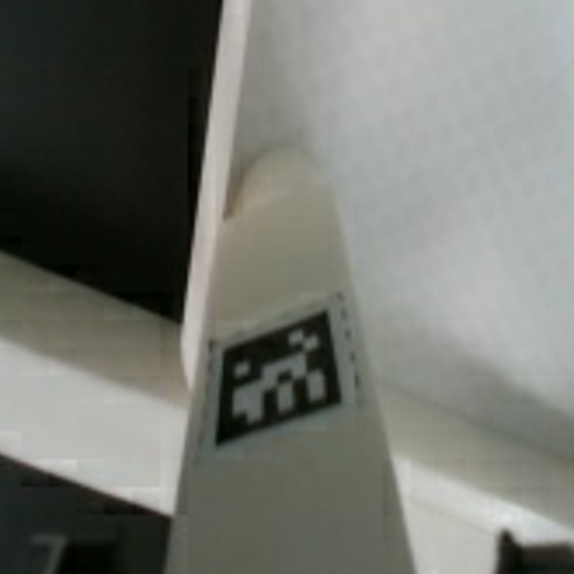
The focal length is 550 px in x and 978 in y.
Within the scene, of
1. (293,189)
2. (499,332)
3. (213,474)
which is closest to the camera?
(213,474)

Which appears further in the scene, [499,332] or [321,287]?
[499,332]

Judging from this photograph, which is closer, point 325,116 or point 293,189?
point 293,189

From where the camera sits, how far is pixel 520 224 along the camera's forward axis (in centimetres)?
17.3

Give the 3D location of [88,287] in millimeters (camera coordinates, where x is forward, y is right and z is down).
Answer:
(178, -65, 0)

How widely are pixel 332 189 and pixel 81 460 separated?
0.088 metres

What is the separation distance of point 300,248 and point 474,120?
0.079 m

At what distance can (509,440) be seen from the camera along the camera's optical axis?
0.618 ft

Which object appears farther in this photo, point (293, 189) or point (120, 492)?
point (120, 492)

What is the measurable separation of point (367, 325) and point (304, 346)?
8.7 cm

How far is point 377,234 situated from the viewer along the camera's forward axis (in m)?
0.173

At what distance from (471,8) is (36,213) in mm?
137

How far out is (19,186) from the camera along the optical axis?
17.1cm

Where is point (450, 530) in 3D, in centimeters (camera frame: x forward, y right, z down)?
(16.8, 4.9, 4.1)

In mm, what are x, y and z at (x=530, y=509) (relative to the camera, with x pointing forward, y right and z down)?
(169, 74, 38)

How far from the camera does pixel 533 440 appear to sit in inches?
7.45

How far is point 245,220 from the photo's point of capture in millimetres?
130

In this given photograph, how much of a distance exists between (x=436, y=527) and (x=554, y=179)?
0.230 ft

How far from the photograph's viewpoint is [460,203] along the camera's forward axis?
17.2 centimetres

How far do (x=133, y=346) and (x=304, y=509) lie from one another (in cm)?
11.0

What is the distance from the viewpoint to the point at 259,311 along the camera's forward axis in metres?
0.102

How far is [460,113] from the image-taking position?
0.166 m

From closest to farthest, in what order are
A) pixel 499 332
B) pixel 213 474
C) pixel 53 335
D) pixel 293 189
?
pixel 213 474 < pixel 293 189 < pixel 53 335 < pixel 499 332
